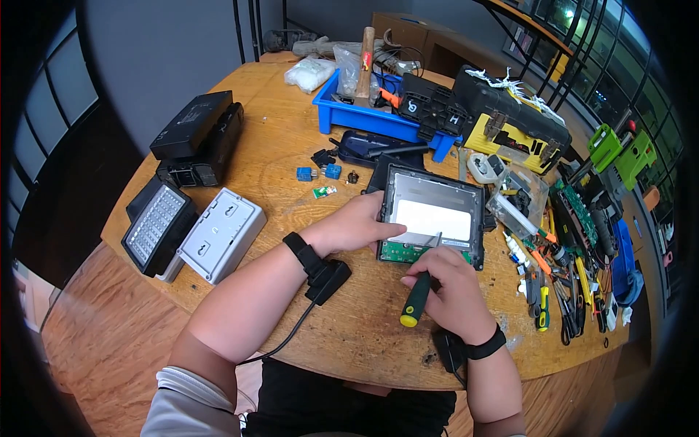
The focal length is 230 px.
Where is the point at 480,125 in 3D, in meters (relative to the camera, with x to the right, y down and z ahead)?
(0.299, -0.195, 0.419)

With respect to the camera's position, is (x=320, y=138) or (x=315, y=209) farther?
(x=320, y=138)

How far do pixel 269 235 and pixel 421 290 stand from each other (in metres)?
0.242

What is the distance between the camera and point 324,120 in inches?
17.08

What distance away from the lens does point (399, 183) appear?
34.2 cm

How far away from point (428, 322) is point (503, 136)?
44.8cm

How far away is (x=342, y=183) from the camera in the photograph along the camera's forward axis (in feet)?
1.333

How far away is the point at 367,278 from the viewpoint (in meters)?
0.325

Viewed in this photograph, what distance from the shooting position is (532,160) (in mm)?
449

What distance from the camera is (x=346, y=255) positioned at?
34.0 cm

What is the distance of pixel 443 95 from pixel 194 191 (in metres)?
0.495

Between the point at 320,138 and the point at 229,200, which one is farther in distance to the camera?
the point at 320,138

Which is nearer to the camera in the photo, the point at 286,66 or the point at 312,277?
the point at 312,277

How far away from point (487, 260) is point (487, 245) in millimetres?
31

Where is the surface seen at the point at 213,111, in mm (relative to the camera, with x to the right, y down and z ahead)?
(-246, -181, 325)

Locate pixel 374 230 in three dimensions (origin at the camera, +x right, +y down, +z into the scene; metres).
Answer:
(0.034, 0.025, 0.293)

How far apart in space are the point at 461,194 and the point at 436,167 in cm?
11.7

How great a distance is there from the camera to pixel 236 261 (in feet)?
0.989

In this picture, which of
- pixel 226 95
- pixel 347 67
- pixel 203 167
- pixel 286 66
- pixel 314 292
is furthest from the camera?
pixel 286 66

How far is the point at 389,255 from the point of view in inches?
12.62

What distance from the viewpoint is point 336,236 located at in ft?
0.928

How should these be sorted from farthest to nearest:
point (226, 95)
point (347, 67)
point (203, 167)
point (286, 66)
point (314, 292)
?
point (286, 66), point (347, 67), point (226, 95), point (203, 167), point (314, 292)

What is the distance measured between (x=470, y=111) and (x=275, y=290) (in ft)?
1.647
